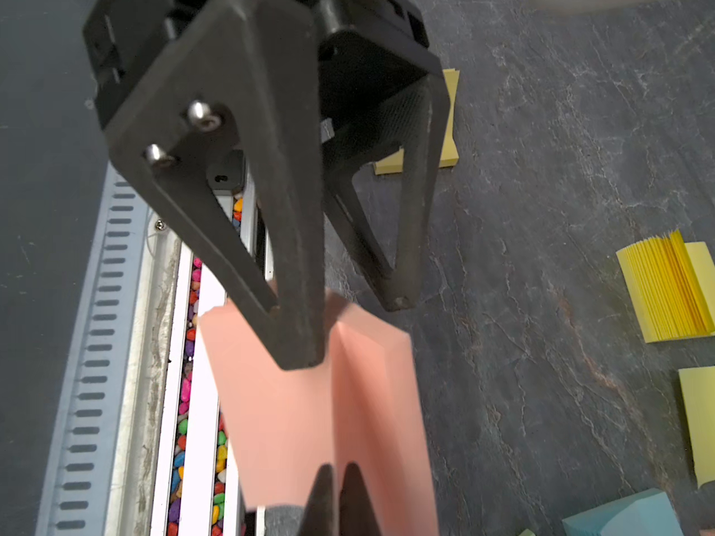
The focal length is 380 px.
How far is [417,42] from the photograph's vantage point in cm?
13.4

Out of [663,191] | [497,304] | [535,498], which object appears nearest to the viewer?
[535,498]

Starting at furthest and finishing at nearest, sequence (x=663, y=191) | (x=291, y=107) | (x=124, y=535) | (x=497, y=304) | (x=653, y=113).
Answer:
(x=653, y=113), (x=663, y=191), (x=497, y=304), (x=124, y=535), (x=291, y=107)

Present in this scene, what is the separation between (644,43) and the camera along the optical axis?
0.442 metres

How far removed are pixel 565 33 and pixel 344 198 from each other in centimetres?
42.3

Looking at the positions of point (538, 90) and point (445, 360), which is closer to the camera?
point (445, 360)

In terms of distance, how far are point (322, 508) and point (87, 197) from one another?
0.338m

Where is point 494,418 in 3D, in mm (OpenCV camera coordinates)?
(103, 107, 292)

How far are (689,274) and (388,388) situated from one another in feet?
1.049

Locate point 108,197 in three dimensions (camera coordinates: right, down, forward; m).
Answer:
(-0.213, -0.056, 0.310)

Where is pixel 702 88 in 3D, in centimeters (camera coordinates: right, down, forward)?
(36.7, -17.8, 43.0)

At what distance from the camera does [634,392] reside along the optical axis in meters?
0.314

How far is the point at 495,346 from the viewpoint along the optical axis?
1.018 ft

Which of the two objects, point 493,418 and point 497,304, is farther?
point 497,304

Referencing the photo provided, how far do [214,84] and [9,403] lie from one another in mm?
307

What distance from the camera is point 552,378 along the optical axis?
1.012 ft

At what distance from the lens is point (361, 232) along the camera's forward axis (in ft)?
0.482

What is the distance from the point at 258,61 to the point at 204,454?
0.861 feet

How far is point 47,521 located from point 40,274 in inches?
6.60

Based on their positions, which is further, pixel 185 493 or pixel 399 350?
pixel 185 493

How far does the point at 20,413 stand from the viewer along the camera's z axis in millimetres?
253

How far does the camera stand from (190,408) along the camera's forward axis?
0.270 m

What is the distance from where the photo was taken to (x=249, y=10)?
7.6cm
